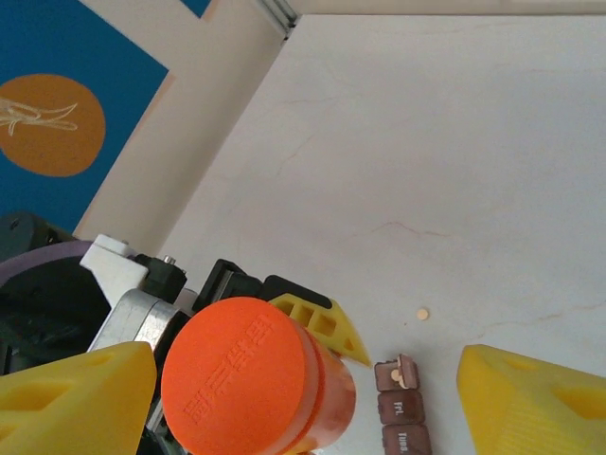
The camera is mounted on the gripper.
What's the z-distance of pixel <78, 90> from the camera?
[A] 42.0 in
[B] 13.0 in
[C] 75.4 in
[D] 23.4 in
[D]
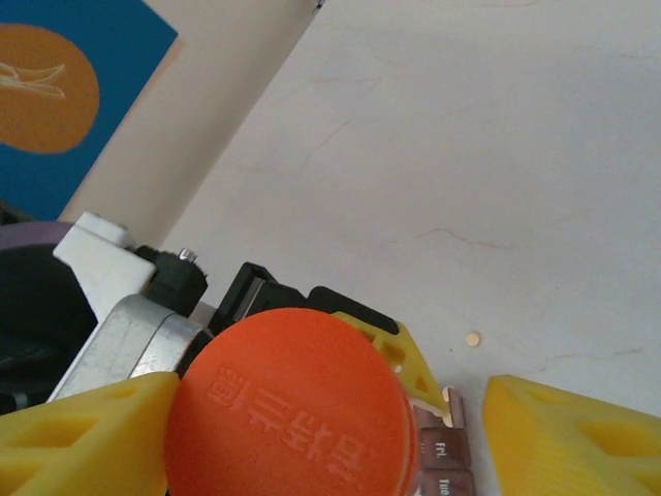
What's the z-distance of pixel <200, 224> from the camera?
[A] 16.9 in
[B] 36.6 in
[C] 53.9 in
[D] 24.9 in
[D]
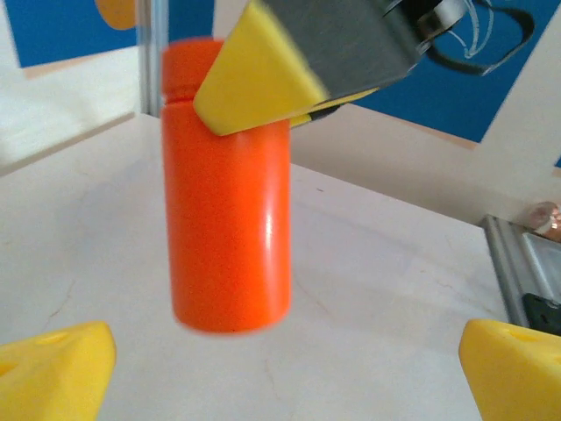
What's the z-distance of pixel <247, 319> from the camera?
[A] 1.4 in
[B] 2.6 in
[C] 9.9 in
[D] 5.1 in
[D]
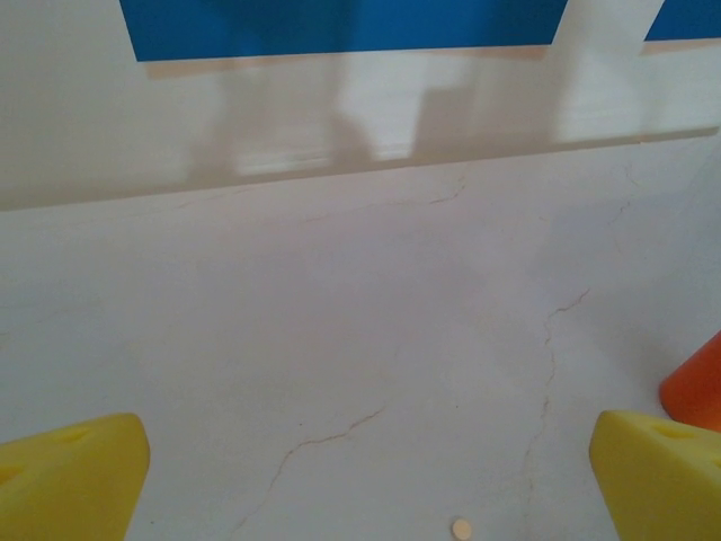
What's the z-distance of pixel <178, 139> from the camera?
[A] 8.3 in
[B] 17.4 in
[B]
